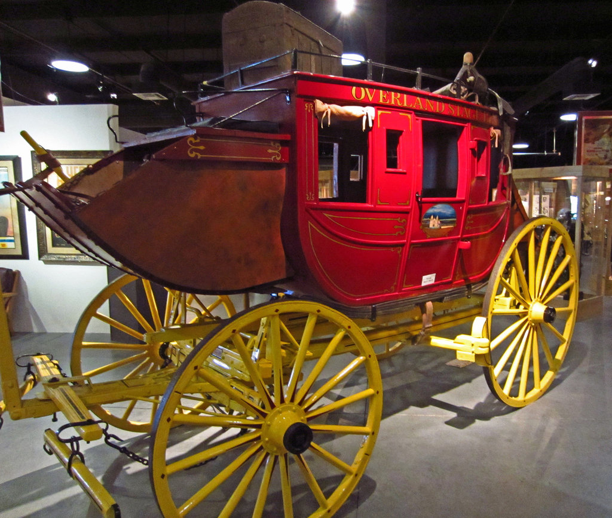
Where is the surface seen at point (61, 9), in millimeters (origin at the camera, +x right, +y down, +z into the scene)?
(-2661, -2716, 5051)

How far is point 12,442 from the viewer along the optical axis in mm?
2811

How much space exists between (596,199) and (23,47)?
765 cm

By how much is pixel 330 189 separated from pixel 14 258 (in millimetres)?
4287

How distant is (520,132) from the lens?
41.8 feet

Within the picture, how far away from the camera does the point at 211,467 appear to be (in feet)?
8.35

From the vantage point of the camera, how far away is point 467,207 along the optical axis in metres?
2.84

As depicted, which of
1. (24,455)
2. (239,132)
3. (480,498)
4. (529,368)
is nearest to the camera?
(239,132)

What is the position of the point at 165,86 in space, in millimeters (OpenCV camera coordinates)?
(-2005, -2462, 6629)

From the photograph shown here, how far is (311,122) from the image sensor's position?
2.08m

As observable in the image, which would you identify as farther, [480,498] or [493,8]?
[493,8]

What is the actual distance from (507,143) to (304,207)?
76.9 inches

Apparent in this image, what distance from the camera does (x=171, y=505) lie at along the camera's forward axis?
1624mm

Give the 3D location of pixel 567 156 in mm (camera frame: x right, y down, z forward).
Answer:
(7644, -2988, 13547)

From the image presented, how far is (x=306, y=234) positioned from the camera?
6.88 ft

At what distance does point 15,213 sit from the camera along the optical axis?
470 centimetres

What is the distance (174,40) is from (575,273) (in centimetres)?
555

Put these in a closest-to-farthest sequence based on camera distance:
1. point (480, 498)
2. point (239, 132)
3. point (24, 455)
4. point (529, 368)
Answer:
point (239, 132)
point (480, 498)
point (24, 455)
point (529, 368)

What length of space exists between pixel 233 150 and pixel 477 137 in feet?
5.68

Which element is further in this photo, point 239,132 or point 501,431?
point 501,431

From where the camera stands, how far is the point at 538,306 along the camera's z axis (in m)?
3.12

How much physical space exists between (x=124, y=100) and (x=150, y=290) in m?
9.24
